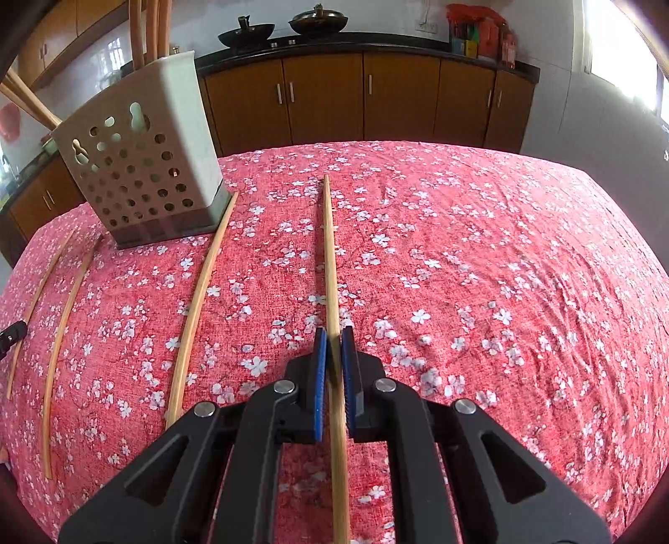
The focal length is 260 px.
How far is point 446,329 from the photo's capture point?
0.13m

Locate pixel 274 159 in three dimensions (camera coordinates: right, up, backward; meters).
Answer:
(-0.067, 0.128, -0.270)

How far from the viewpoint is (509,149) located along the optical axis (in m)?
1.32

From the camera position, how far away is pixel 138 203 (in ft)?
0.53

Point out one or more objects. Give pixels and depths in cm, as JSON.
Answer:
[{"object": "loose chopstick", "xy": [200, 291], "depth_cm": 14.8}, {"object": "holder", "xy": [138, 168], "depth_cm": 13.7}]

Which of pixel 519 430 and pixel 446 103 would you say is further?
pixel 446 103

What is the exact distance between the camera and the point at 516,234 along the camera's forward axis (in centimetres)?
18.2

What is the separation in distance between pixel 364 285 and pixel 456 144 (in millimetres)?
1565

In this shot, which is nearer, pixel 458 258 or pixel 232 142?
pixel 458 258

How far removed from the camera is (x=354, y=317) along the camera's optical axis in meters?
0.14

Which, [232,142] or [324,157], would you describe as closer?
[324,157]

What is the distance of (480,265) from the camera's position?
16.0cm

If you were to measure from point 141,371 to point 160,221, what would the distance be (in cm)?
12.4

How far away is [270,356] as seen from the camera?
126mm

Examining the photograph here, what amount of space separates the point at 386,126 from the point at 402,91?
0.22 meters

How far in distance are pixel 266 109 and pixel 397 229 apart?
3.944ft

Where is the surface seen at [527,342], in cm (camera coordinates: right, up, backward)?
(11.5, -4.2, -11.8)

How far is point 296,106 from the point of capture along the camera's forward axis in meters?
1.06
